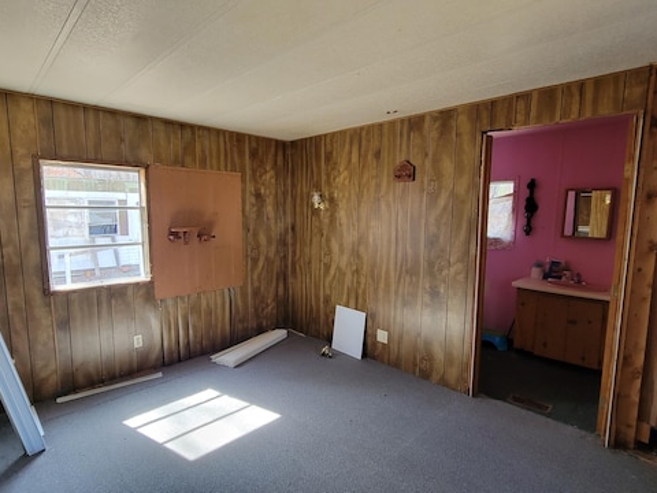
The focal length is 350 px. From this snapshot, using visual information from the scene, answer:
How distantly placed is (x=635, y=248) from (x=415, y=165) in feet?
5.34

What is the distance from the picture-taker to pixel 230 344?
3857mm

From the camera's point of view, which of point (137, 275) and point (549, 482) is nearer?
point (549, 482)

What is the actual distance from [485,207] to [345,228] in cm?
143

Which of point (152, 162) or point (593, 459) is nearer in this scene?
point (593, 459)

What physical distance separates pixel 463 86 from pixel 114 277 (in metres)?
3.18

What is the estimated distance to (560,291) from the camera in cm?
348

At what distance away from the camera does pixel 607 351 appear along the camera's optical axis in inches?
95.5

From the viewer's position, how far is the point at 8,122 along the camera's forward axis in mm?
2422

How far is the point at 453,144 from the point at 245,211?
2221 millimetres

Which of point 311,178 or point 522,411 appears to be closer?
point 522,411

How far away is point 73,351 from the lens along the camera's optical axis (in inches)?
110

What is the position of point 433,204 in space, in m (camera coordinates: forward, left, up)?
(3.09, -0.90, 0.36)

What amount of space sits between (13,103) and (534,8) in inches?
127

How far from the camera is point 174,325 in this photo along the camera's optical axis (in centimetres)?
339

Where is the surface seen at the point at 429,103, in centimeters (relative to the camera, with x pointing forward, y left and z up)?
(279, -78, 112)

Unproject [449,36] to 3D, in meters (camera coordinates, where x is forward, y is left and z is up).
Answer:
(1.72, -0.58, 1.01)

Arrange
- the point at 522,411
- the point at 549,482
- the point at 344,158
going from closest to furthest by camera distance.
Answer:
the point at 549,482 < the point at 522,411 < the point at 344,158

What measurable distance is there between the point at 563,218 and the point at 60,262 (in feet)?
15.8

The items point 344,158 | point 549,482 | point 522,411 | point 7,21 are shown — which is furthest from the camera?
point 344,158

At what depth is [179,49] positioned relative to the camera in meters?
1.79

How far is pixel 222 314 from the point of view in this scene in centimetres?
378

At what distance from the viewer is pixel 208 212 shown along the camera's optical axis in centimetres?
355
